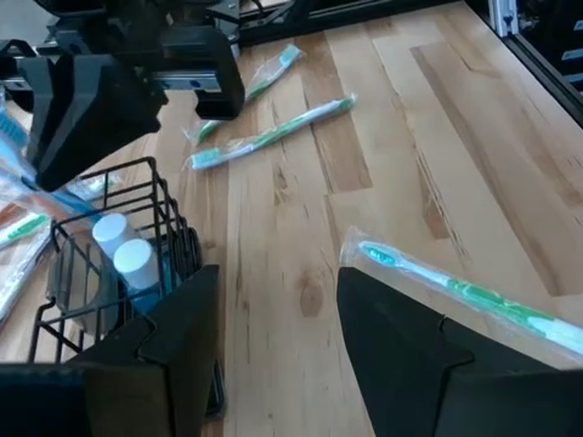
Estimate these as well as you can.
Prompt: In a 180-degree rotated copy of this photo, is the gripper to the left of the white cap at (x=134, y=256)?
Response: Yes.

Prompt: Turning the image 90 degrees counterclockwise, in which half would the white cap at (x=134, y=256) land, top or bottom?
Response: Bottom.

